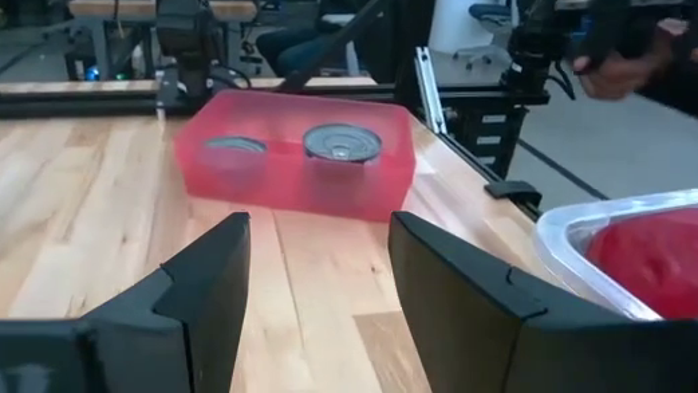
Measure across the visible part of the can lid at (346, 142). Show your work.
Physical size ≈ 8.3 cm
Edge pixels: (303, 139), (380, 146)
Apparent size = √((380 - 303)² + (146 - 139)²) = 77 px
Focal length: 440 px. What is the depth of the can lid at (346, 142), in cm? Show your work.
Distance = focal length × physical size / apparent size = 440 × 8.3 / 77 = 47.4 cm
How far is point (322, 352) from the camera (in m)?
0.308
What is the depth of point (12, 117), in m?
0.668
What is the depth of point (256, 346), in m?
0.309
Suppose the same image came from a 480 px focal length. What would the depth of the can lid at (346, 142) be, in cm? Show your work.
Distance = focal length × physical size / apparent size = 480 × 8.3 / 77 = 51.7 cm
